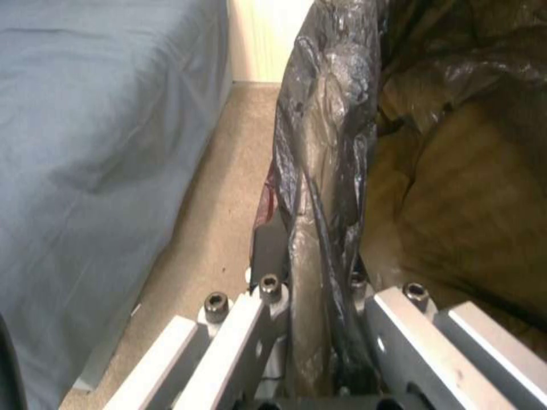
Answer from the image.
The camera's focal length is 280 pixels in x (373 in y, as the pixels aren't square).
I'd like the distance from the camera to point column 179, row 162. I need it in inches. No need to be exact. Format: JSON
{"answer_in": 21}
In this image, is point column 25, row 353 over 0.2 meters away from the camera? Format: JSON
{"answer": true}
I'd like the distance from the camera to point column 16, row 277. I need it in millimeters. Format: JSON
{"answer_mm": 278}
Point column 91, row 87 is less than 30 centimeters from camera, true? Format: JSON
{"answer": false}
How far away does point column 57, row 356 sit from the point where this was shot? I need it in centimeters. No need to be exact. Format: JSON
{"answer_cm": 33}
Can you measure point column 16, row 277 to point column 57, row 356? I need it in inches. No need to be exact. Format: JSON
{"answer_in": 4}
